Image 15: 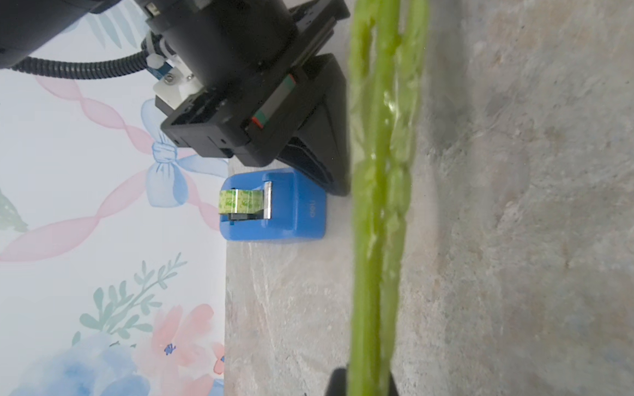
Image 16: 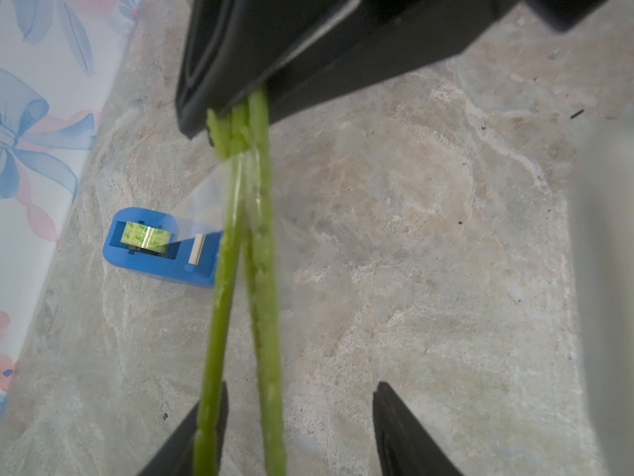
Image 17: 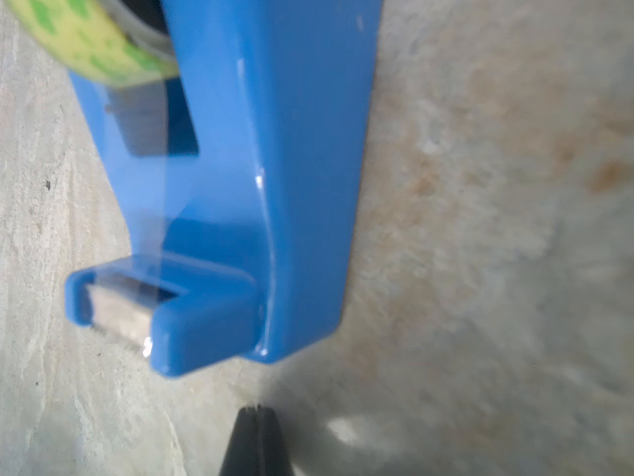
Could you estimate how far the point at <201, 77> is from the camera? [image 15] From where the picture was taken, the point at <201, 77> is about 0.180m away.
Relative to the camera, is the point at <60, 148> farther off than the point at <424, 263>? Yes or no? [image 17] yes
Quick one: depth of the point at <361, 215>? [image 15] The range from the camera to the point at <361, 215> is 0.069m.
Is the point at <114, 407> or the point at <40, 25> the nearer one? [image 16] Looking at the point at <114, 407> and the point at <40, 25>, the camera sits closer to the point at <114, 407>.
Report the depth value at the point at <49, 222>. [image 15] The point at <49, 222> is at a depth of 0.462m.
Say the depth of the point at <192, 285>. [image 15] The camera is separated from the point at <192, 285> by 0.516m.
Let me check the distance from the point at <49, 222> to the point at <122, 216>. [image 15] The real-world distance between the point at <49, 222> and the point at <122, 216> is approximately 0.071m.
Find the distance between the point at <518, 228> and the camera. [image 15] The estimated depth of the point at <518, 228> from the camera is 0.140m.
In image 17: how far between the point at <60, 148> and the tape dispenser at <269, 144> A string stretched from the point at <60, 148> to the tape dispenser at <269, 144> would measure 0.151m.
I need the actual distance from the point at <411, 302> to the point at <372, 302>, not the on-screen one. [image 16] Measured point to point, the point at <411, 302> and the point at <372, 302> are 0.028m apart.
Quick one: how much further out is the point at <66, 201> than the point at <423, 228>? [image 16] The depth gap between the point at <423, 228> and the farther point at <66, 201> is 0.143m.
